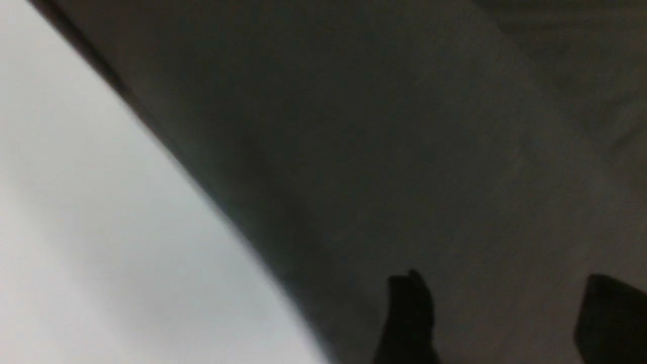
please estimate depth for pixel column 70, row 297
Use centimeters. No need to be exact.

24 cm.

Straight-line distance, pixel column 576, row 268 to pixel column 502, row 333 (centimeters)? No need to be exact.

I get 6 cm.

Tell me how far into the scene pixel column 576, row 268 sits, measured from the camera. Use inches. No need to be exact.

The depth is 10 in.

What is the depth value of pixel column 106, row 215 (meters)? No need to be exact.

0.24 m.

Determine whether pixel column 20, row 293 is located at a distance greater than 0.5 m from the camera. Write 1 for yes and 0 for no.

0

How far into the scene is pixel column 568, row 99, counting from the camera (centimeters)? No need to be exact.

Looks like 27 cm.

